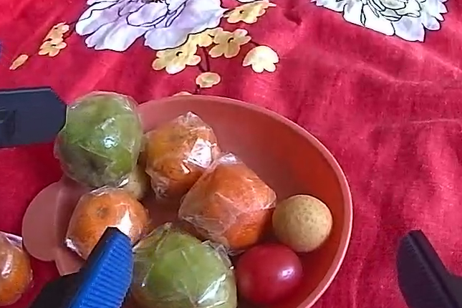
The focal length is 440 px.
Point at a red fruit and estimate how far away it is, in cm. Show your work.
Pixel: (268, 272)
Edges: (236, 280), (302, 266)
Size in pixels = √((302 − 236)² + (280 − 266)²) = 67 px
True size ≈ 2.8 cm
Distance from the camera = focal length × true size ÷ size in pixels = 440 × 2.8 ÷ 67 = 18.4 cm
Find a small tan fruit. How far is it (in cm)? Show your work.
Pixel: (301, 221)
Edges: (275, 207), (328, 237)
Size in pixels = √((328 − 275)² + (237 − 207)²) = 61 px
True size ≈ 2.6 cm
Distance from the camera = focal length × true size ÷ size in pixels = 440 × 2.6 ÷ 61 = 18.8 cm
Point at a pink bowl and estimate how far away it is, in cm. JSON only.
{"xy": [327, 183], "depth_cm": 20.0}
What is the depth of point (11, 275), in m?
0.184
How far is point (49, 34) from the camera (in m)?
0.336
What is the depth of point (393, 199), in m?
0.200
